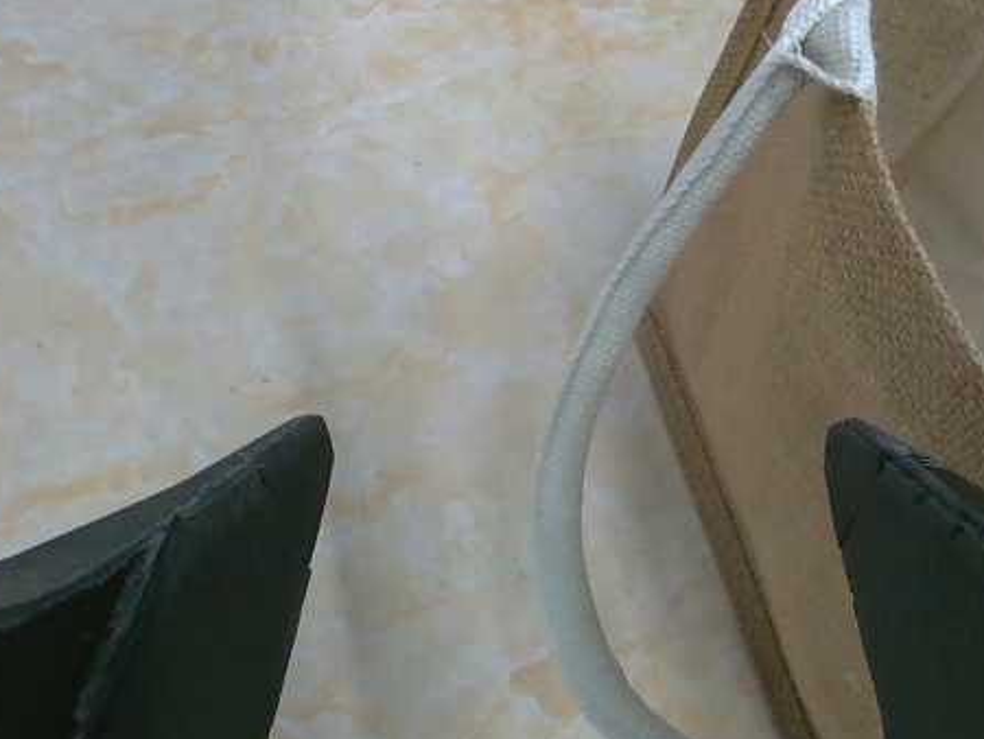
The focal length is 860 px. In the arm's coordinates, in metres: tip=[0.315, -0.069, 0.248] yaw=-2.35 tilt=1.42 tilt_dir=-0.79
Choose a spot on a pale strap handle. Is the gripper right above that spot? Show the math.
Pale strap handle: pixel (827, 40)
Spot straight below the gripper: (551, 589)
Error right in the picture ≈ 0.046 m
Error up in the picture ≈ 0.075 m
Picture right, in the arm's axes = (cos(yaw), sin(yaw)) = (cos(-2.35), sin(-2.35)) = (-0.703, -0.711)
Picture up, in the arm's axes = (-sin(yaw), cos(yaw)) = (0.711, -0.703)
Move = error right · picture right + error up · picture up = 0.046 · (-0.703, -0.711) + 0.075 · (0.711, -0.703) = (0.021, -0.085) m
Goal = tip + move = (0.315, -0.069) + (0.021, -0.085) = (0.336, -0.154) m
Length of the move = √(0.021² + (-0.085)²) = 0.088 m
Lined up (within 0.02 m)? 0.088 ≥ 0.02, so no
